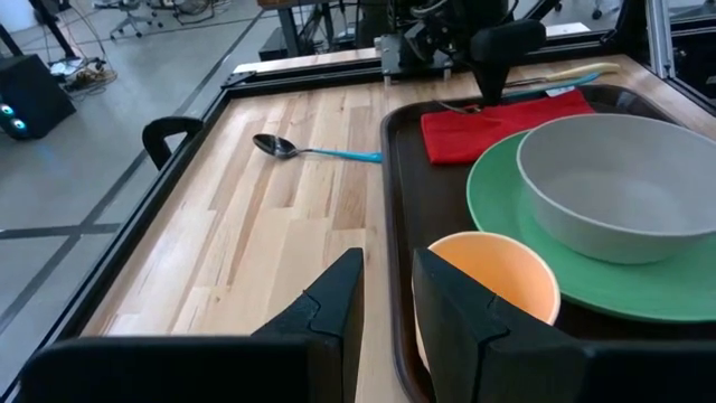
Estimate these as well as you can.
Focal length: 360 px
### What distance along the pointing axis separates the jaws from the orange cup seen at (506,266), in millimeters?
129mm

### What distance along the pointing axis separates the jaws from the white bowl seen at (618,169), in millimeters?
273mm

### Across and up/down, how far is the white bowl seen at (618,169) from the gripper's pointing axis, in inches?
Right: 10.2in, down: 1.5in

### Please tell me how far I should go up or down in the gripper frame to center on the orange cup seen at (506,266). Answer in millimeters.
Down: 73mm

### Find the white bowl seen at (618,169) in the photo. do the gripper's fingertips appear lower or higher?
Lower

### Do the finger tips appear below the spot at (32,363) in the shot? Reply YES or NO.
NO

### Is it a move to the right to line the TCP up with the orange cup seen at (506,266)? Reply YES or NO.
YES

